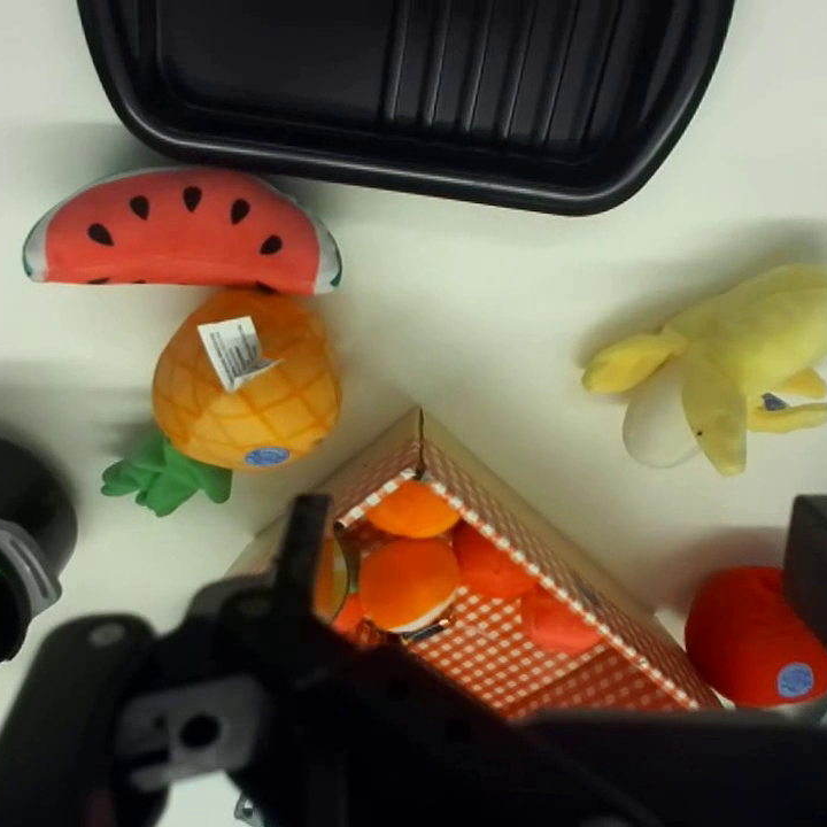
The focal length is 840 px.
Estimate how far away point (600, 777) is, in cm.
8.2
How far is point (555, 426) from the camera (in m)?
0.46
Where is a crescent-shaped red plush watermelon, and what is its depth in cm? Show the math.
Location: (198, 225)
Edges: (39, 221), (328, 234)
Apparent size = √((328 - 39)² + (234 - 221)²) = 289 px
Physical size ≈ 12.1 cm
Distance from the camera = focal length · physical size / apparent size = 840 · 12.1 / 289 = 35.2 cm
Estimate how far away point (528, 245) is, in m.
0.41
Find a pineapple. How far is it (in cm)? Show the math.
Location: (254, 429)
Edges: (155, 375), (312, 449)
Apparent size = √((312 - 155)² + (449 - 375)²) = 174 px
Physical size ≈ 7.8 cm
Distance from the camera = focal length · physical size / apparent size = 840 · 7.8 / 174 = 37.7 cm
